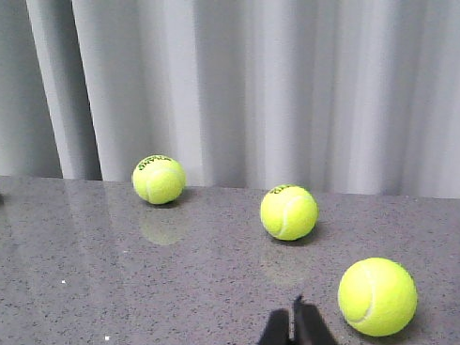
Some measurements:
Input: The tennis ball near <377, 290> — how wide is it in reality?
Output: Close to 6.6 centimetres.
